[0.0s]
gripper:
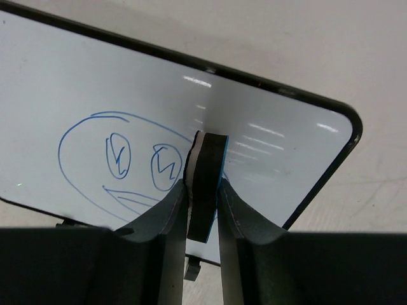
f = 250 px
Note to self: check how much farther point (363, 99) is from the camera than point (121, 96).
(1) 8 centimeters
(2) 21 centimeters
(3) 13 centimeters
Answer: 3
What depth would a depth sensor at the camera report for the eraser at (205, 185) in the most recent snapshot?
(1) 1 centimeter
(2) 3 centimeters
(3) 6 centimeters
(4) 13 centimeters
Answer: 4
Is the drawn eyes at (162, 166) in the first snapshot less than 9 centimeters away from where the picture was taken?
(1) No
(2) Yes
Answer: 1
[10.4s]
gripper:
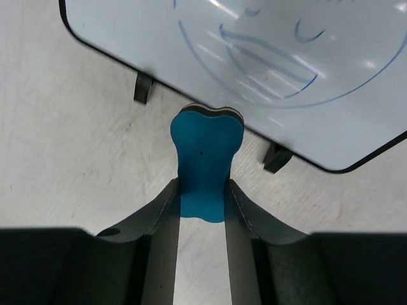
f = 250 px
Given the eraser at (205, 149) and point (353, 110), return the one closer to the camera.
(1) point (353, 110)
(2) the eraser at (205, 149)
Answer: 2
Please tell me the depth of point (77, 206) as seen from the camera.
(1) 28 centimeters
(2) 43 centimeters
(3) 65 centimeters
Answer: 1
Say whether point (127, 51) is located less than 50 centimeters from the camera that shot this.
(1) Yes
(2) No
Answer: 1
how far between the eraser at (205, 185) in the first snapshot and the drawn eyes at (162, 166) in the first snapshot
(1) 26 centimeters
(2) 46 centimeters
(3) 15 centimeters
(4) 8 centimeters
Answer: 4
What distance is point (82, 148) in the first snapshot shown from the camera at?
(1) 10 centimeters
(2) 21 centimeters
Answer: 2
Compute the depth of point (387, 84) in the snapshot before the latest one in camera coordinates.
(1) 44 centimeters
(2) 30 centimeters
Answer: 2
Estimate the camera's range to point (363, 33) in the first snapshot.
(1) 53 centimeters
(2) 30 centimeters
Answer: 2
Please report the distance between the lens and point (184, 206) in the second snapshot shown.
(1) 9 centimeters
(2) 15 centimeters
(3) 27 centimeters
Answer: 2
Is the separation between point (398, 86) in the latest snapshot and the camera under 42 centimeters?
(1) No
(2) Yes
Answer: 2
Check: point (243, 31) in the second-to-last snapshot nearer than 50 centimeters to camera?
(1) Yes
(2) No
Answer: 1
